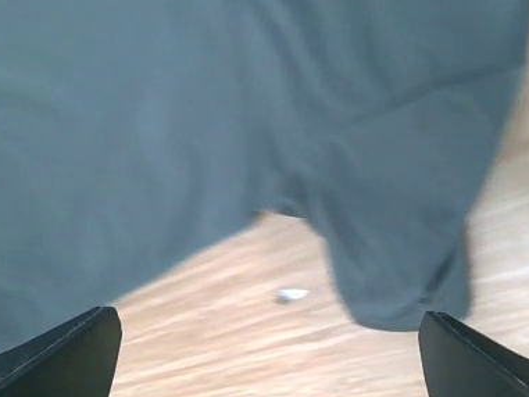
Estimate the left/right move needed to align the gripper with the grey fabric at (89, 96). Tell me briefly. 12.1cm to the left, roughly.
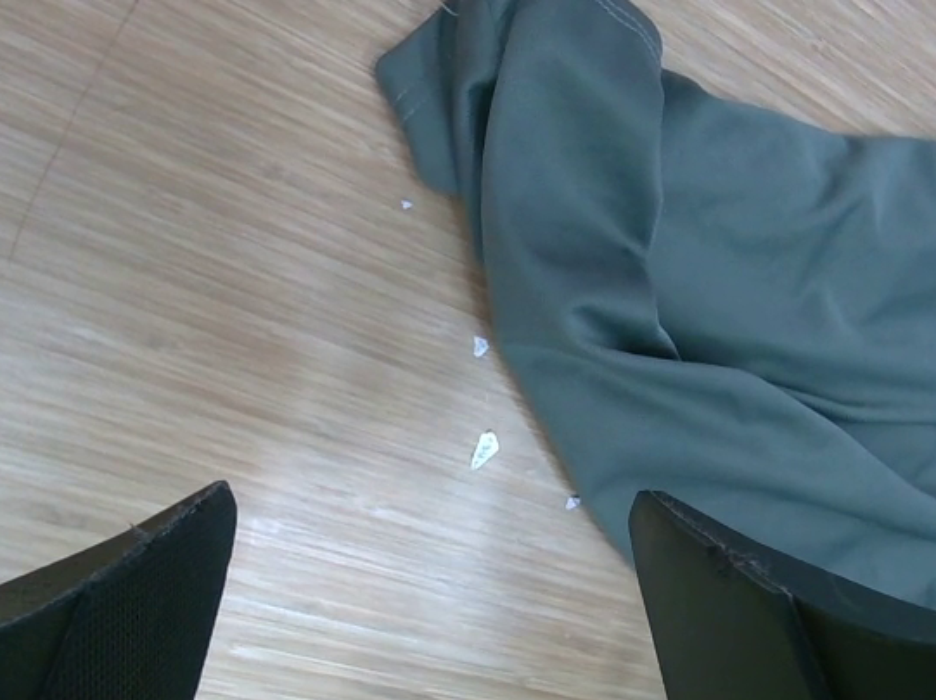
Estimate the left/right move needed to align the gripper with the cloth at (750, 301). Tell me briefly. 12.5cm to the right, roughly.
